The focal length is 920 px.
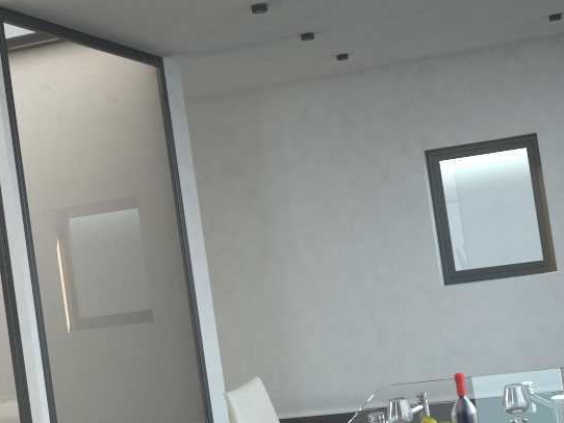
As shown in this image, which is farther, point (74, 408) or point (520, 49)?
point (520, 49)

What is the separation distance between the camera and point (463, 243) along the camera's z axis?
7364 millimetres

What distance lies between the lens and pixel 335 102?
24.3ft

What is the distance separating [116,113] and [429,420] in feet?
9.15

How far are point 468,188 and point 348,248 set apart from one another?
1.09 m

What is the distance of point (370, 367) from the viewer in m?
7.40

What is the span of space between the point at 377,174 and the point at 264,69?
134 centimetres

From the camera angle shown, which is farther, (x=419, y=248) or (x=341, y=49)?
(x=419, y=248)

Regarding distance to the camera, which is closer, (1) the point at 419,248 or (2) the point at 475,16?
(2) the point at 475,16

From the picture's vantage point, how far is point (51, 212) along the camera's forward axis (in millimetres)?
4288

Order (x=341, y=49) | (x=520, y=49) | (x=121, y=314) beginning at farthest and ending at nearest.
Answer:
(x=520, y=49)
(x=341, y=49)
(x=121, y=314)

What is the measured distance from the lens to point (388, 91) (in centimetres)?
729

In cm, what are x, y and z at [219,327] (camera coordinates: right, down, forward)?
(-52, 97, 777)

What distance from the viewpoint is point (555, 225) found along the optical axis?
694 cm

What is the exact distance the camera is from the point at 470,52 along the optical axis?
7.09 m

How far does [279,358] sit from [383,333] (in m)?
0.90

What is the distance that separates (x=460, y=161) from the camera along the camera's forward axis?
290 inches

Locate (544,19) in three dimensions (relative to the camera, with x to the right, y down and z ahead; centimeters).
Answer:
(178, -131, 614)

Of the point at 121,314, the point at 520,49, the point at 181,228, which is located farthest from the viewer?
the point at 520,49

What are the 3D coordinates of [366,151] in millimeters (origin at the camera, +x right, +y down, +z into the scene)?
(681, -484, 7359)

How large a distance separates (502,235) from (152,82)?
320cm

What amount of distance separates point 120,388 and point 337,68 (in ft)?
10.9

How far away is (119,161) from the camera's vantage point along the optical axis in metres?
5.00
